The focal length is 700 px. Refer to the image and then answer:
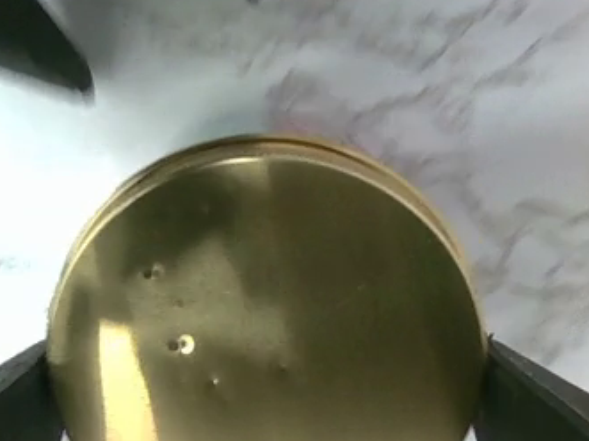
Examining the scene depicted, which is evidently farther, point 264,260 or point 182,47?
point 182,47

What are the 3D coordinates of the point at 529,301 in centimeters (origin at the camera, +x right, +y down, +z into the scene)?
(6.7, 2.3, 19.8)

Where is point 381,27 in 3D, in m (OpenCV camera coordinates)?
(0.021, -0.048, 0.175)

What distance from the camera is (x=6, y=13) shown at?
146 mm

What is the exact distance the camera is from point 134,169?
0.183 metres

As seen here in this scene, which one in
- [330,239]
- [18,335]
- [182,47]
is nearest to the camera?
[330,239]

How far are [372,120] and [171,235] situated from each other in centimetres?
7.8

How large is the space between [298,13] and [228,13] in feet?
0.056

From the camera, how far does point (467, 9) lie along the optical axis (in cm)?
17.5

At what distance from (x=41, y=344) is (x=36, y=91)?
0.072 metres

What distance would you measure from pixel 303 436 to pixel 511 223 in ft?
0.301

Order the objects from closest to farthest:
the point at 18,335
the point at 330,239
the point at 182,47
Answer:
the point at 330,239 → the point at 182,47 → the point at 18,335

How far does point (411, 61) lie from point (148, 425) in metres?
0.109

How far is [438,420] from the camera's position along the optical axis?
0.133 meters

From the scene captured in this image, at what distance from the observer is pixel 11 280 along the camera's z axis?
19.0 cm

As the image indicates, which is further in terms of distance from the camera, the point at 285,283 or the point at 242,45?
the point at 242,45

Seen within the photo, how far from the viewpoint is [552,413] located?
0.103m

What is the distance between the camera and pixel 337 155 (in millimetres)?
126

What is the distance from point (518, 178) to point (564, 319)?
0.045 metres

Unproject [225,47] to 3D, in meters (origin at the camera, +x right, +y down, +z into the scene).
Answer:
(-0.017, -0.043, 0.175)

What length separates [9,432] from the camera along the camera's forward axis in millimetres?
112

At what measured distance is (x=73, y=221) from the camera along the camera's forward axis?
186 millimetres
